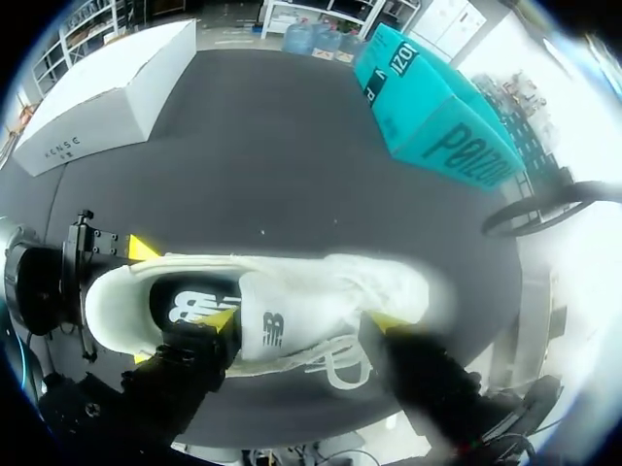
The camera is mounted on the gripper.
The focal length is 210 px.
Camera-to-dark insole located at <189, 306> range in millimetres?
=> Around 138 mm
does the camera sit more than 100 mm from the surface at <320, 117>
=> Yes
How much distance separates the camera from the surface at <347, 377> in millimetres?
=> Around 187 mm
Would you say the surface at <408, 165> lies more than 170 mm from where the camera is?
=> Yes
